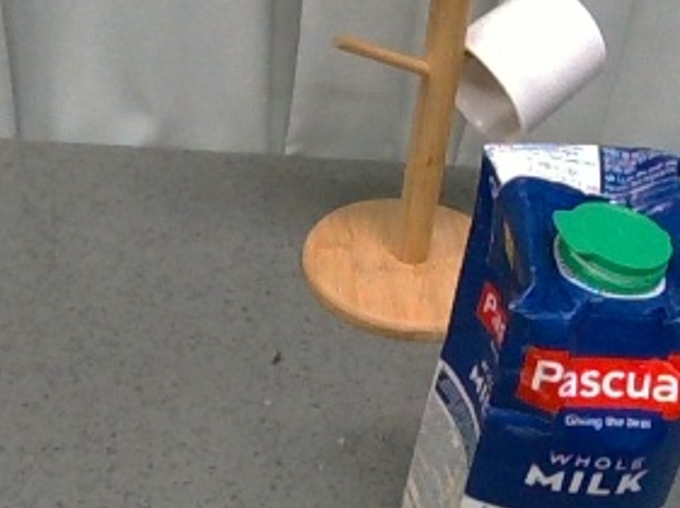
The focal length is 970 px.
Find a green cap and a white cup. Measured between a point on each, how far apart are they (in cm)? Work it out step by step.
Green cap: pixel (618, 250), depth ≈ 27.3 cm
White cup: pixel (531, 49), depth ≈ 50.8 cm
Gap in the image plane ≈ 10.9 cm
Depth gap = 50.8 − 27.3 = 23.5 cm
Distance = √(gap in the image plane² + depth gap²) = √(10.9² + 23.5²) = 25.9 cm
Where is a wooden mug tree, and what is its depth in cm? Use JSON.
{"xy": [381, 257], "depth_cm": 58.7}
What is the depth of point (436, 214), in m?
0.63
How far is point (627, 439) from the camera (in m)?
0.28
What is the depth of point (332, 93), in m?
0.68
